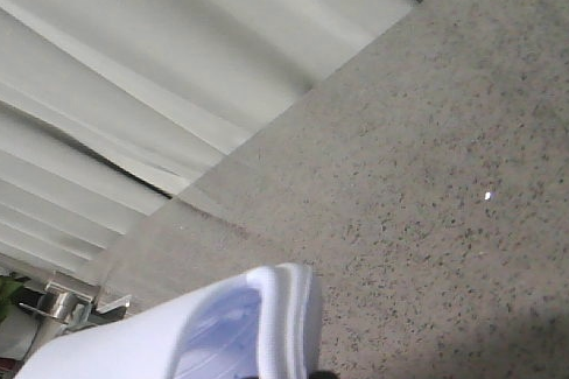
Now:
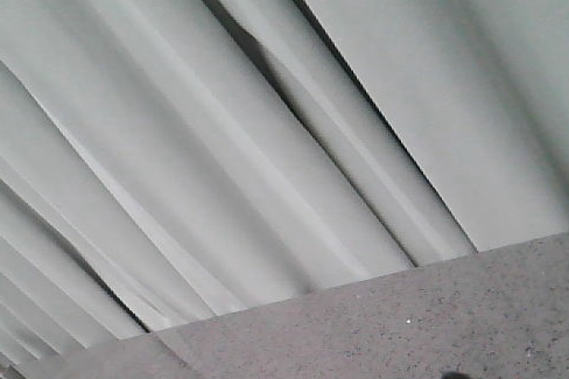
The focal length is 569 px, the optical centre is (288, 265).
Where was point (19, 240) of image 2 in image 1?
[6, 141]
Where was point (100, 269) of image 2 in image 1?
[96, 146]
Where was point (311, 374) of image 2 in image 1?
[327, 172]
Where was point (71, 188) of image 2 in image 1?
[18, 56]
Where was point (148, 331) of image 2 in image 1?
[170, 197]
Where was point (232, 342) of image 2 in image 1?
[245, 174]
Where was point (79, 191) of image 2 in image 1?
[28, 57]
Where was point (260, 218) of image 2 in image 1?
[227, 16]
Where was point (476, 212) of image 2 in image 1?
out of view
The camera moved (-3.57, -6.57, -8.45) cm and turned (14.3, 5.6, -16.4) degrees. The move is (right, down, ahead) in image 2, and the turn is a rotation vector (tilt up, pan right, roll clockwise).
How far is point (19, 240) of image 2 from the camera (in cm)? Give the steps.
Same point in image 1: (6, 141)
Lens distortion: small
With the camera's turn undone = (6, 141) rotated by (-14.3, -5.6, 16.4) degrees = (-25, 198)
Disparity in x = -25 − 19 = -44 px
Pixels from centre = -25 − 288 = -313 px
Depth = (focal length × move right − pixels from centre × move ahead) ÷ disparity = (569 × (-3.57) − (-313) × (-8.45)) ÷ (-44) = (-2031.33 − 2644.85) ÷ (-44) = -4676.18 ÷ (-44) = 106.3 cm
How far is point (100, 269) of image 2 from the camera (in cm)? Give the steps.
Same point in image 1: (96, 146)
Lens distortion: small
With the camera's turn undone = (96, 146) rotated by (-14.3, -5.6, 16.4) degrees = (62, 229)
Disparity in y = 229 − 269 = -40 px
Pixels from centre = 229 − 265 = -36 px
Depth = (focal length × move down − pixels from centre × move ahead) ÷ disparity = (569 × (-6.57) − (-36) × (-8.45)) ÷ (-40) = (-3738.33 − 304.2) ÷ (-40) = -4042.53 ÷ (-40) = 101.1 cm
